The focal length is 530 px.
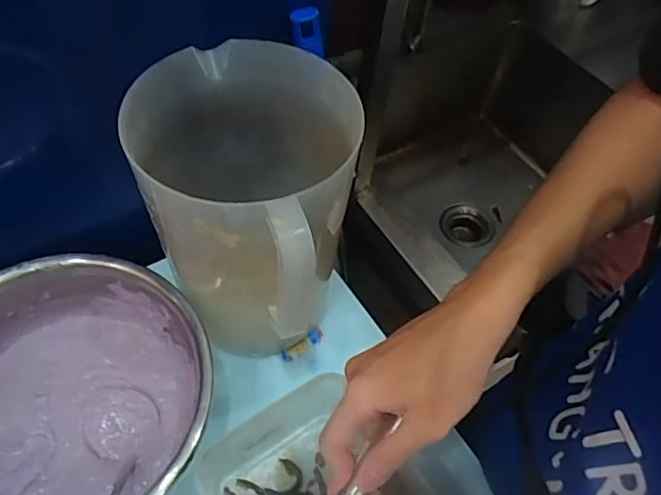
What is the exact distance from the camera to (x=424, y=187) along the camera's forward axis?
3.874ft

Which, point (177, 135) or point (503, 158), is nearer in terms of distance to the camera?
point (177, 135)

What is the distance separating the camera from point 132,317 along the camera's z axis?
1.757 feet

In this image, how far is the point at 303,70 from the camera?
479 mm

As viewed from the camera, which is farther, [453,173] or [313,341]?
[453,173]

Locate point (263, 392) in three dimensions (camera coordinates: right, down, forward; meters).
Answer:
(-0.070, 0.152, 0.543)

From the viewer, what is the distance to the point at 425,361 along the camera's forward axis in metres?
0.328

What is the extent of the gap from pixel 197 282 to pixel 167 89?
0.172 m

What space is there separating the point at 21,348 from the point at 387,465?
0.401m

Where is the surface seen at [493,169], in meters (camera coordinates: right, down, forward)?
(0.348, -0.166, 1.202)

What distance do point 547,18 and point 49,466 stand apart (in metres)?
1.172

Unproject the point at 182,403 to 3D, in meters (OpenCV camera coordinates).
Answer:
(-0.144, 0.152, 0.499)

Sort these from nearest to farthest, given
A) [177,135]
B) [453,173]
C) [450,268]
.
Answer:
[177,135] < [450,268] < [453,173]

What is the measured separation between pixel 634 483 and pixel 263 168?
0.408m

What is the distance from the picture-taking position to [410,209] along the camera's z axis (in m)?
1.155

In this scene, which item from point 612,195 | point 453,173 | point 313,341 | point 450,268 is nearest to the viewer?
point 612,195

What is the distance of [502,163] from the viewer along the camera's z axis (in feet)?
3.942

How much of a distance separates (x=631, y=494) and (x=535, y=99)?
1045 millimetres

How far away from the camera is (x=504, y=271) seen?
34.6cm

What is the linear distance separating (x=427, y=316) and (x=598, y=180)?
0.473ft

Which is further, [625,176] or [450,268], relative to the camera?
[450,268]

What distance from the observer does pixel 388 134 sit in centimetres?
115.5

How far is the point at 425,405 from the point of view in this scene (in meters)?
0.321
